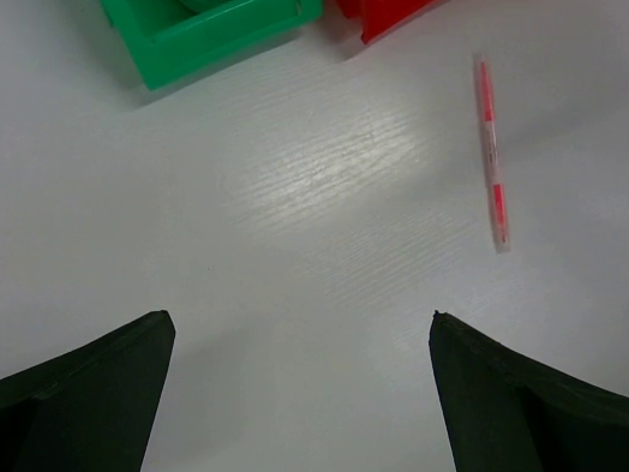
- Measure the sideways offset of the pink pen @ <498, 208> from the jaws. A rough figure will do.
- Right 15 cm.
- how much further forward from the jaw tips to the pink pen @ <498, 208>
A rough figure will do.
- 19 cm.
